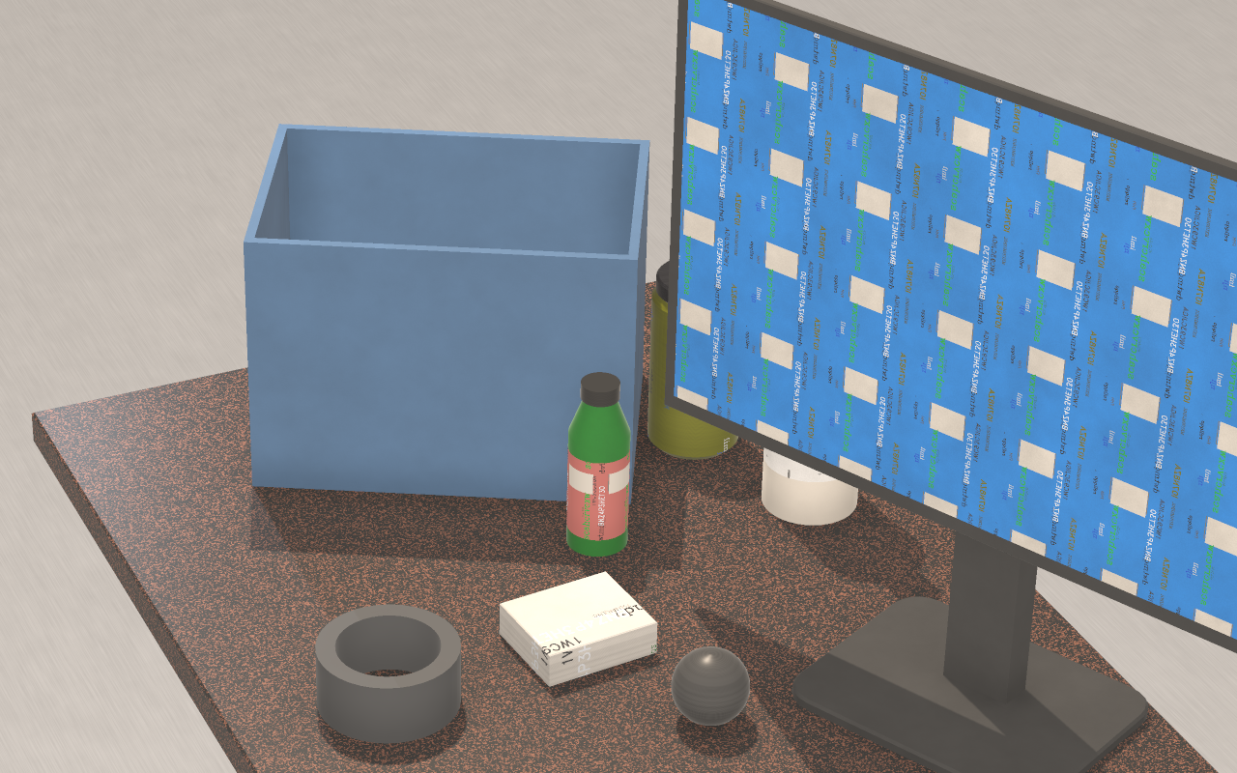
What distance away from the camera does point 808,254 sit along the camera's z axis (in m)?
2.48

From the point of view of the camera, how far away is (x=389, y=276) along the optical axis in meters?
2.69

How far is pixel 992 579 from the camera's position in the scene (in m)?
2.51

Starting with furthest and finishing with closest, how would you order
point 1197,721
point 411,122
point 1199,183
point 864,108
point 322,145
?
point 411,122
point 1197,721
point 322,145
point 864,108
point 1199,183

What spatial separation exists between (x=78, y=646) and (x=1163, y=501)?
5.998ft

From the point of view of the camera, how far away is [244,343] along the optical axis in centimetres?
448.0

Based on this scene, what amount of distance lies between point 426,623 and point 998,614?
16.20 inches

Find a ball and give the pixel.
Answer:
(710,686)

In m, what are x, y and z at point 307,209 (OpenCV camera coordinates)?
(-0.254, -0.145, 2.879)

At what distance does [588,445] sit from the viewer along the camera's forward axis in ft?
8.75

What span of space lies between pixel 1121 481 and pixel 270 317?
70.1 centimetres

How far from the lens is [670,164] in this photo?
493.0 centimetres

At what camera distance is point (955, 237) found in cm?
238.8

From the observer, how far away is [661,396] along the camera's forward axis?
2.82 meters

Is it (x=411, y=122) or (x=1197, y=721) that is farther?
(x=411, y=122)

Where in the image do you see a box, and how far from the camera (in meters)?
[578,628], 2.583 meters

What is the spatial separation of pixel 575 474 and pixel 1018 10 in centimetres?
285.9

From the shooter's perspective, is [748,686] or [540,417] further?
[540,417]

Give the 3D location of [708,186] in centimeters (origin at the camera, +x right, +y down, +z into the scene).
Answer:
(6.4, -14.3, 251.7)
